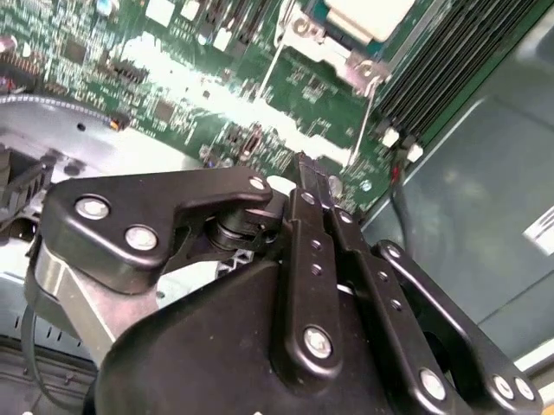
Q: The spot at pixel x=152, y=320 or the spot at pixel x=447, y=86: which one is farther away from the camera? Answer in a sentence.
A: The spot at pixel x=447, y=86 lies farther out.
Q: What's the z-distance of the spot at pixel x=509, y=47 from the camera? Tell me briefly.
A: 19.9 cm or so.
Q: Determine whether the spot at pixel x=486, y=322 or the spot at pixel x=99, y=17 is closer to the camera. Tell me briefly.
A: The spot at pixel x=486, y=322.
